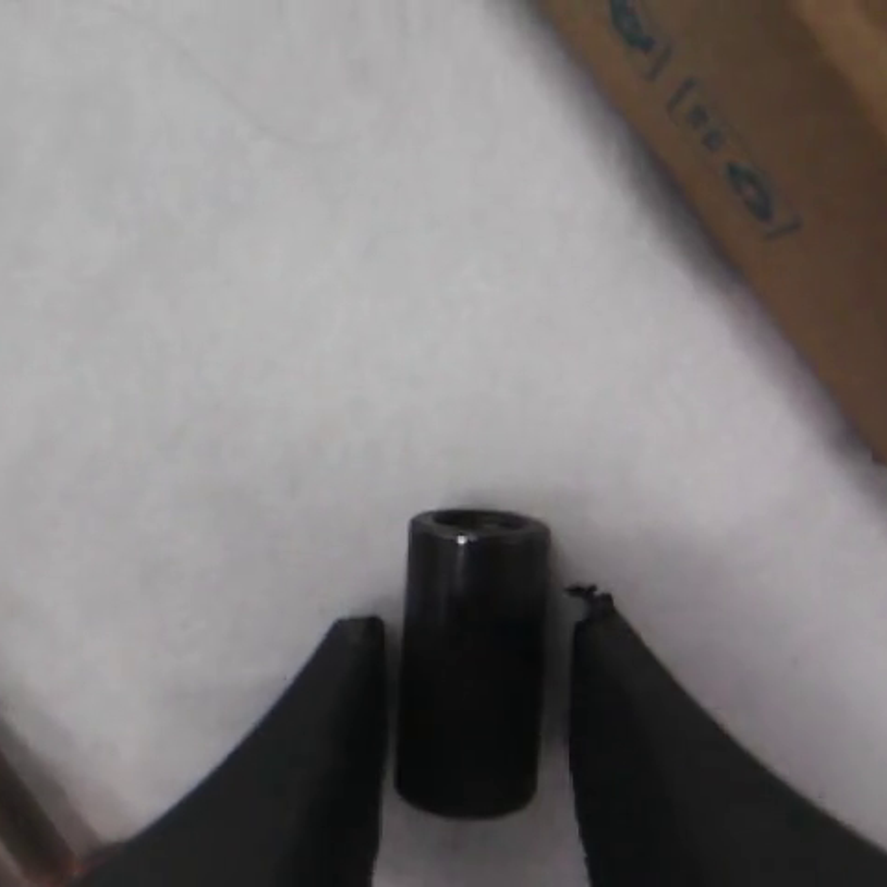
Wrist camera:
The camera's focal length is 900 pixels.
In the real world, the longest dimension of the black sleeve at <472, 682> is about 0.037 meters.
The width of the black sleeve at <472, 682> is 0.019 meters.
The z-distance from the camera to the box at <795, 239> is 0.101 meters.
